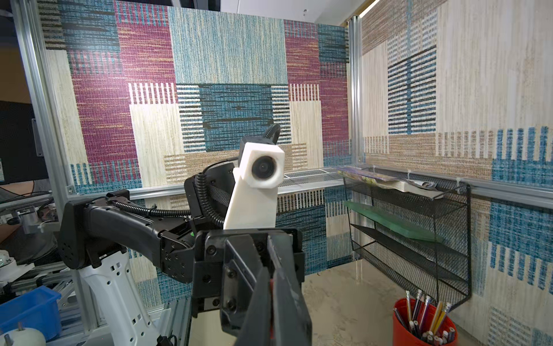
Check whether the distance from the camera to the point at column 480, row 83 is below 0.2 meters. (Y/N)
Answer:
N.
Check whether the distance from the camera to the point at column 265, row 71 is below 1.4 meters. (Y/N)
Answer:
Y.
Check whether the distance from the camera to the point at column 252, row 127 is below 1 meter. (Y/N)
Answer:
Y.
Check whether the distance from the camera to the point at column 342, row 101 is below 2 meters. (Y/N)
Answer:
Y.
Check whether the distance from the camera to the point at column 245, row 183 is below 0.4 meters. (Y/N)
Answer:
Y.
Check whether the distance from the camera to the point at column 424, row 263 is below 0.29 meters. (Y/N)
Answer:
N.
